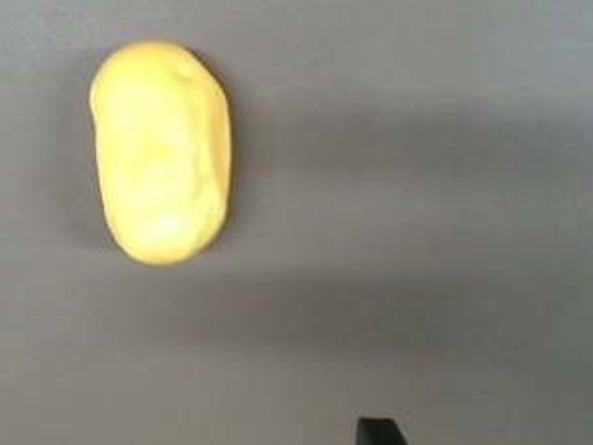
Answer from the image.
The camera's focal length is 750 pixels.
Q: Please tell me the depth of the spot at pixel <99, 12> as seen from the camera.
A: 32.2 centimetres
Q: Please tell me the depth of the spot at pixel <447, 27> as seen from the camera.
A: 33.9 centimetres
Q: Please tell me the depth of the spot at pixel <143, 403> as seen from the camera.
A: 35.9 centimetres
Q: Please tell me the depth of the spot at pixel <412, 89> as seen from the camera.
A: 34.2 centimetres
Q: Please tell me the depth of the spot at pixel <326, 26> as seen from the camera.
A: 33.3 centimetres
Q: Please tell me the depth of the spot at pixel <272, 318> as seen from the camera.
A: 35.7 centimetres
